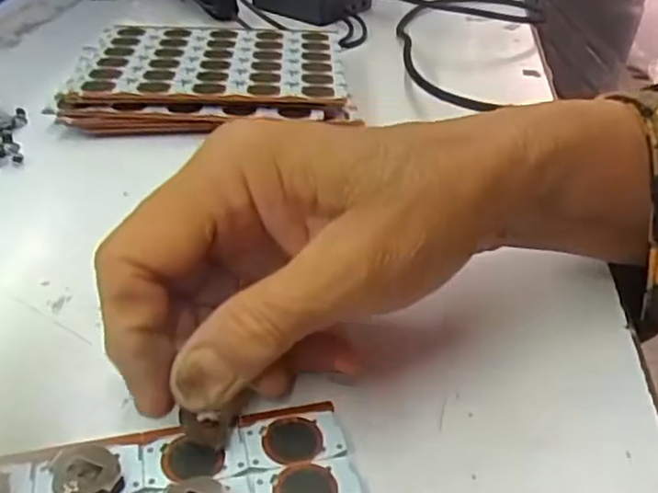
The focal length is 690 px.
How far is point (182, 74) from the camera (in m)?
0.403
